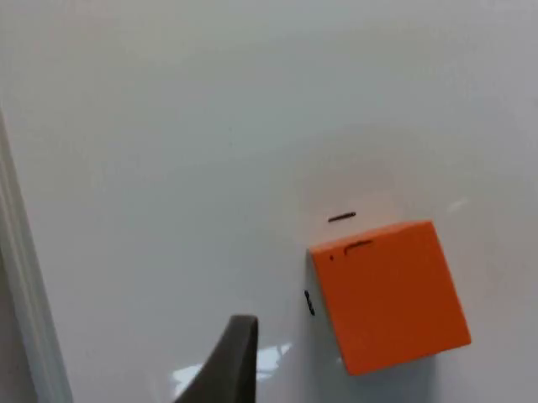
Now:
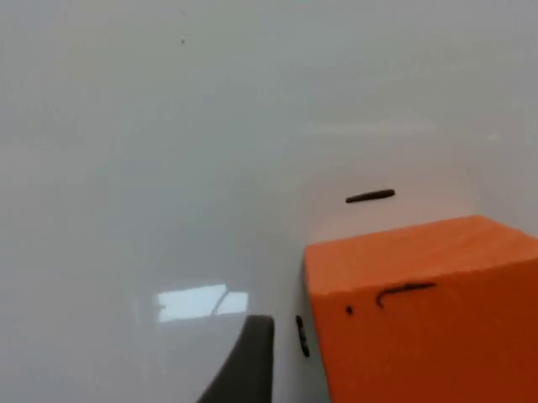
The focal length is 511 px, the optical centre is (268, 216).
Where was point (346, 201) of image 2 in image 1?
[328, 220]
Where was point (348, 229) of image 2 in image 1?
[330, 236]
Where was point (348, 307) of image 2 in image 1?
[331, 256]
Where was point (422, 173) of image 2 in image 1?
[369, 201]
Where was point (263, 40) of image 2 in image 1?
[274, 134]
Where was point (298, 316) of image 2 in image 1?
[306, 291]
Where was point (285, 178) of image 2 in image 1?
[291, 209]
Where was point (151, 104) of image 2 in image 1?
[212, 173]
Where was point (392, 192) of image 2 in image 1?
[354, 214]
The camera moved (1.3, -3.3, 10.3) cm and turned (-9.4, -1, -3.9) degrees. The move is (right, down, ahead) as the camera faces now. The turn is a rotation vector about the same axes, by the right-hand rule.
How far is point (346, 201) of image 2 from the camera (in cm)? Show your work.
Same point in image 1: (328, 220)
Lens distortion: small
With the camera's turn undone = (328, 220) rotated by (9.4, 1, 3.9) degrees = (340, 140)
Parallax in y = 140 − 201 = -61 px
Pixels from centre = 140 − 216 = -76 px
Depth = (focal length × move down − pixels from centre × move ahead) ÷ parallax = (511 × (-3.3) − (-76) × 10.3) ÷ (-61) = (-1686.3 − (-782.8)) ÷ (-61) = -903.5 ÷ (-61) = 14.8 cm
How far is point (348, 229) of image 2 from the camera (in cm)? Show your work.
Same point in image 1: (330, 236)
Lens distortion: small
With the camera's turn undone = (330, 236) rotated by (9.4, 1, 3.9) degrees = (341, 156)
Parallax in y = 156 − 229 = -73 px
Pixels from centre = 156 − 216 = -60 px
Depth = (focal length × move down − pixels from centre × move ahead) ÷ parallax = (511 × (-3.3) − (-60) × 10.3) ÷ (-73) = (-1686.3 − (-618)) ÷ (-73) = -1068.3 ÷ (-73) = 14.6 cm
